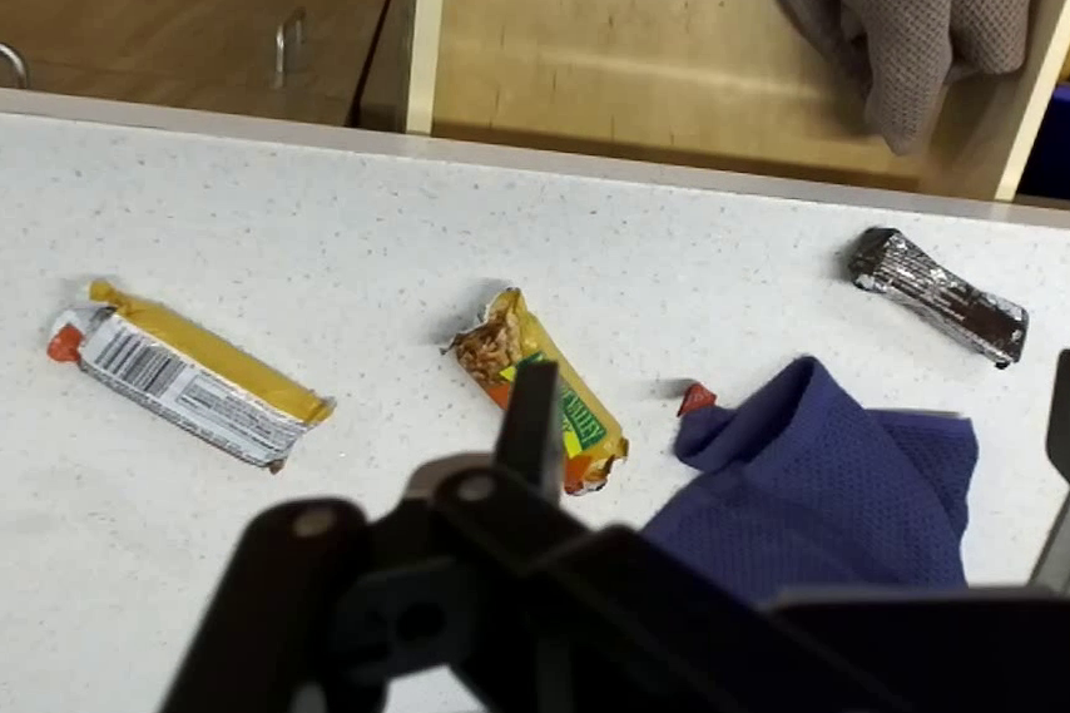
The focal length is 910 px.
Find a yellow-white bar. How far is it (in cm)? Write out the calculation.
Pixel: (189, 376)
Opposite edges: (165, 419), (212, 332)
Size in the image = √((212 − 165)² + (419 − 332)²) = 99 px
True size ≈ 4.5 cm
Depth = focal length × true size / size in the image = 910 × 4.5 / 99 = 41.4 cm
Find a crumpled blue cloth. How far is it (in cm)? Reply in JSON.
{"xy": [842, 475], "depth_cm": 50.1}
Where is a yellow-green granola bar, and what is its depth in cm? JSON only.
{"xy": [584, 415], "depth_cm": 47.2}
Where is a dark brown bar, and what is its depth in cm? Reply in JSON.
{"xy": [937, 296], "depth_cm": 47.8}
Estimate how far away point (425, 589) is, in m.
0.104
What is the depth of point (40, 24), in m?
0.631
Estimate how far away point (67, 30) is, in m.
0.630
